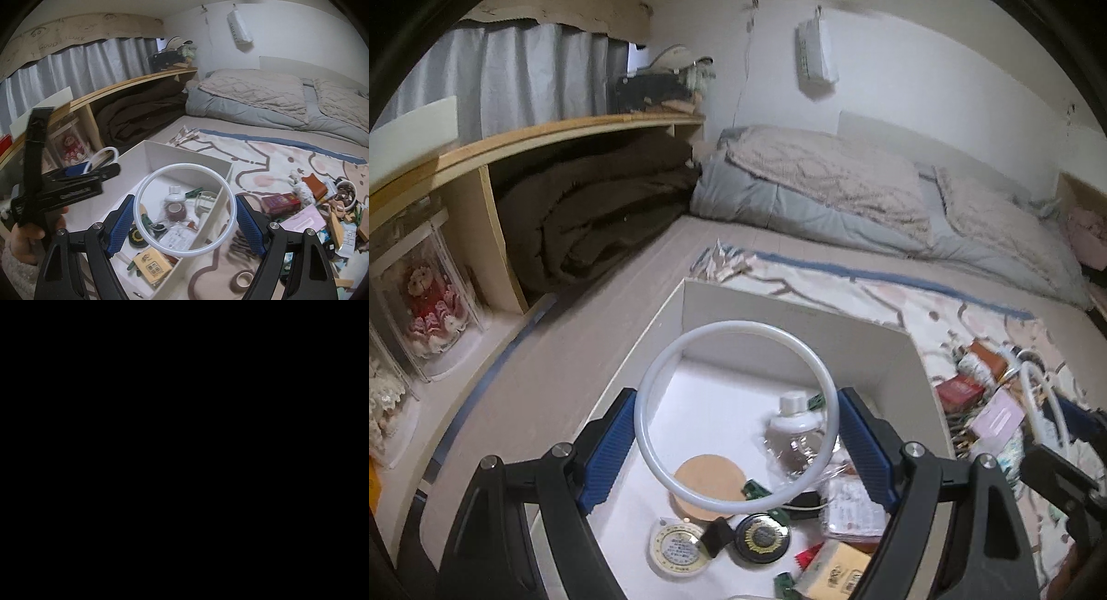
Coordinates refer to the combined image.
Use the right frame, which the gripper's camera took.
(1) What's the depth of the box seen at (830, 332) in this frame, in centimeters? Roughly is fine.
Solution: Approx. 29 cm
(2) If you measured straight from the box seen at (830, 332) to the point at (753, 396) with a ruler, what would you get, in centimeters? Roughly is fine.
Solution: Approx. 11 cm
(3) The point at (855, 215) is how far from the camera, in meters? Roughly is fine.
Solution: Approx. 0.73 m
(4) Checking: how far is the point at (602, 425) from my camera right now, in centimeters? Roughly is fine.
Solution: Approx. 8 cm
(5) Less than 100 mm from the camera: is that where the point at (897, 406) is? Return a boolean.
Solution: False
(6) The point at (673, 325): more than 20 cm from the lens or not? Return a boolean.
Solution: True
